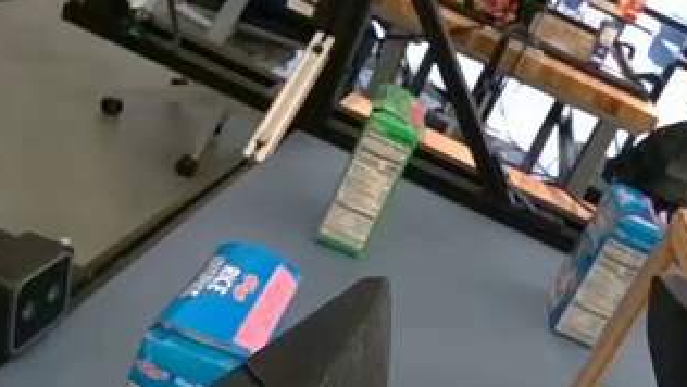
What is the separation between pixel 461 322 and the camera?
55.2 cm

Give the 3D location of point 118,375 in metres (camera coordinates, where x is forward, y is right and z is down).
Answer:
(0.396, -0.115, 0.096)

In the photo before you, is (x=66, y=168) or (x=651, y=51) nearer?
(x=66, y=168)

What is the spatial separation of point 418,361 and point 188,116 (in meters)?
2.28

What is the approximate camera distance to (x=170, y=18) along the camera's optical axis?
0.79 metres

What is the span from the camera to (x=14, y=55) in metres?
2.61

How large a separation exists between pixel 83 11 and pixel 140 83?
6.686 ft

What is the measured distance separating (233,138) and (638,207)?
2.17m

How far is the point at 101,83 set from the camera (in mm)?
2652

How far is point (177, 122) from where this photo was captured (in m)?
2.60

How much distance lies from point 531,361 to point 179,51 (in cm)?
50.1

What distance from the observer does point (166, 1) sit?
0.82 meters

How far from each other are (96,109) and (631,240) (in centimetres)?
221.2

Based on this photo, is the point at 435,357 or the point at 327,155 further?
the point at 327,155

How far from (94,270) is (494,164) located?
41.7 cm

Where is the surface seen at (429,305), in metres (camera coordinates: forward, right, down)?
(0.559, 0.070, 0.089)

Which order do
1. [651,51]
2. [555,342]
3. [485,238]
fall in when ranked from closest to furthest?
1. [555,342]
2. [485,238]
3. [651,51]

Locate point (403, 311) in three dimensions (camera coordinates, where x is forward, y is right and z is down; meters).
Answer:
(0.541, 0.047, 0.090)

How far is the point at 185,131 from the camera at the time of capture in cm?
254.8

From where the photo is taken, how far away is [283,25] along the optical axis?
6.506 ft

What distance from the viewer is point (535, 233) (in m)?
0.74

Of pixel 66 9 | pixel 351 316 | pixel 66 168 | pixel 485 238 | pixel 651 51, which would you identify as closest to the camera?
pixel 351 316
